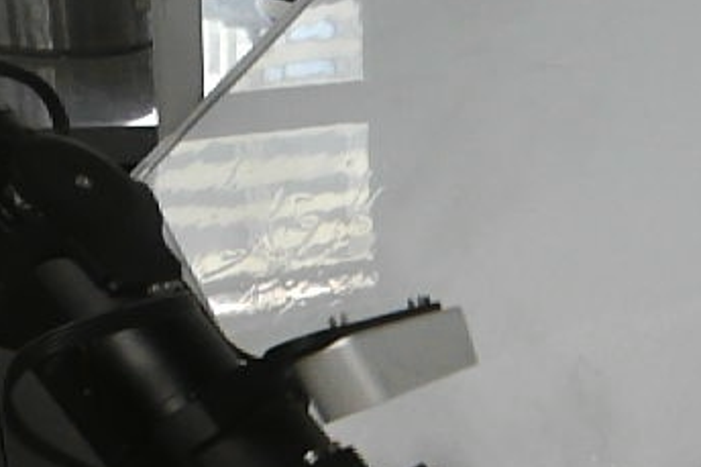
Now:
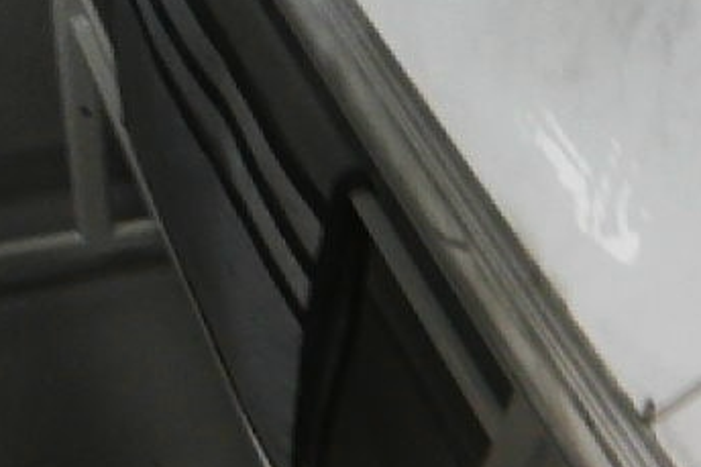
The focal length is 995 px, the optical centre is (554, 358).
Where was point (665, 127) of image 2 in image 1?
out of view
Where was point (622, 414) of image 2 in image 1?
out of view
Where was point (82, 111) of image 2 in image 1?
out of view
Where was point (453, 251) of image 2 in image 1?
out of view
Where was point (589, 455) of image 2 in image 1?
out of view
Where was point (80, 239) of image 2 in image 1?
out of view
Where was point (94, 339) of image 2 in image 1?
out of view
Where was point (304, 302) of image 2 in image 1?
out of view
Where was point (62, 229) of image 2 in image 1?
out of view
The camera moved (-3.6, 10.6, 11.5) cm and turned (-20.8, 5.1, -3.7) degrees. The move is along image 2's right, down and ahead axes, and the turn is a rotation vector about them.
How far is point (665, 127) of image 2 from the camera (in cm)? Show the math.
In image 1: out of view, so can't triangulate
Estimated depth ~ 24.5 cm
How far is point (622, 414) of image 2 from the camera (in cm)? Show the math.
In image 1: out of view, so can't triangulate
Estimated depth ~ 23.1 cm
